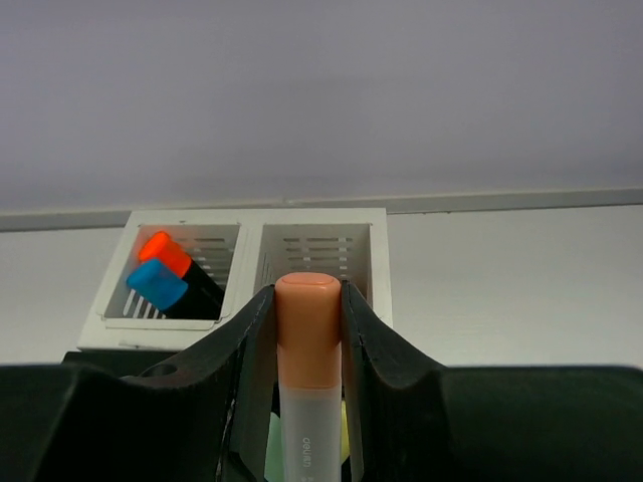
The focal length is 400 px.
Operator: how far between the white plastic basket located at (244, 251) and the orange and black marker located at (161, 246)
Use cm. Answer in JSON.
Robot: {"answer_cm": 6.3}
